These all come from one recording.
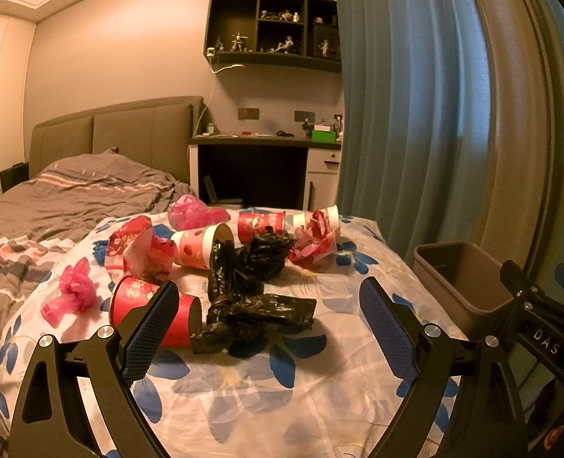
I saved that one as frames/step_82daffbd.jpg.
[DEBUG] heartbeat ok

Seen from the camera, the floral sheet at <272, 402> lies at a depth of 17.6cm.
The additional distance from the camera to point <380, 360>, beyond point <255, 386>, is 3.6cm.
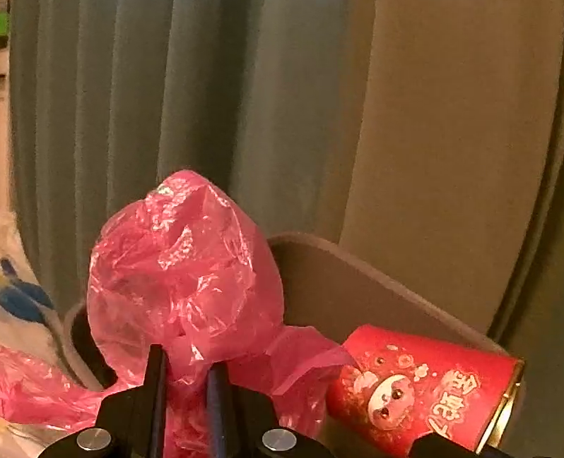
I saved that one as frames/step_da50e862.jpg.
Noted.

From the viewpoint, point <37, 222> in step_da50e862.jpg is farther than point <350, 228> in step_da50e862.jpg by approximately 53.3cm.
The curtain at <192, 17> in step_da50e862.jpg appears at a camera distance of 48.9cm.
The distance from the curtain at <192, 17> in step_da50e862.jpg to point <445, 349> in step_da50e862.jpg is 48.1cm.
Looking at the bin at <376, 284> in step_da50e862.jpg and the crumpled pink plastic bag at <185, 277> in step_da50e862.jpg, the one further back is the bin.
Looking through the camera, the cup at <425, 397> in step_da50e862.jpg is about 15.8cm away.
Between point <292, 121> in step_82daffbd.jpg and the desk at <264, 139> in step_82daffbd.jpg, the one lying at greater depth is point <292, 121> in step_82daffbd.jpg.
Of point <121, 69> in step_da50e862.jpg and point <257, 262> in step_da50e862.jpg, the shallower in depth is point <257, 262> in step_da50e862.jpg.
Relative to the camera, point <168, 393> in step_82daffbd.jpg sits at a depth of 16.4cm.
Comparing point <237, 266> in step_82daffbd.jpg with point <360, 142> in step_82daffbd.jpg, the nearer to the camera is point <237, 266> in step_82daffbd.jpg.
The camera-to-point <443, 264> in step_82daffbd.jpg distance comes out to 49.7cm.
